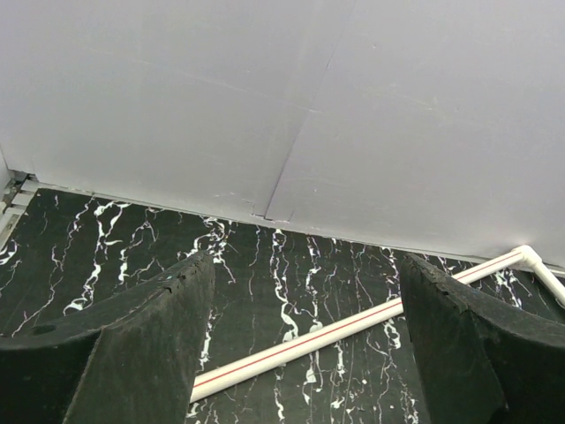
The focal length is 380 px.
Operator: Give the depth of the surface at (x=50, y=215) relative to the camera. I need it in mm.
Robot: 574 mm
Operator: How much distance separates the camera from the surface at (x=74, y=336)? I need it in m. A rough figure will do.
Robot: 0.07 m
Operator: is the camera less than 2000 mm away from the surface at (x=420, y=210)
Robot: Yes
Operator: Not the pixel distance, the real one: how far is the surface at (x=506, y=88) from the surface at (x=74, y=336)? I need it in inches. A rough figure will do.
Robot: 23 in
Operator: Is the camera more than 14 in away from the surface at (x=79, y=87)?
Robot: Yes
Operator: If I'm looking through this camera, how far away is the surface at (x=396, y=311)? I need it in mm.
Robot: 599 mm
